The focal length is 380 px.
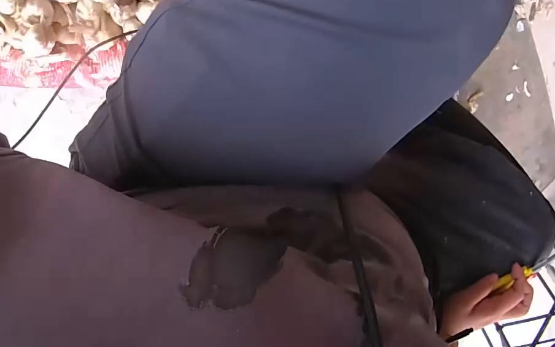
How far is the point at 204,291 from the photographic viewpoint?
14.4 cm

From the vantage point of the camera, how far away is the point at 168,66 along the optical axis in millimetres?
245

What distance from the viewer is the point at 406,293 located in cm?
25.9

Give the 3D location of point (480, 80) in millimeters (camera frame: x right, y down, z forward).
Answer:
(533, -224, 853)

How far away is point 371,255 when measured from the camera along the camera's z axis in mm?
253

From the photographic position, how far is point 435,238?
1.341 feet

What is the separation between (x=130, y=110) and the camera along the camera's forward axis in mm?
268

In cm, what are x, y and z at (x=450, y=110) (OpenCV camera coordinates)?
(31.1, -10.5, 61.4)

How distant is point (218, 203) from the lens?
24.9 cm

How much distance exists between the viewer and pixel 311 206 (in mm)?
262

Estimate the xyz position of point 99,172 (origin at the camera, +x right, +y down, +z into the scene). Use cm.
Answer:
(-15.2, 0.0, 29.9)

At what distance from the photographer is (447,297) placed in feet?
1.34
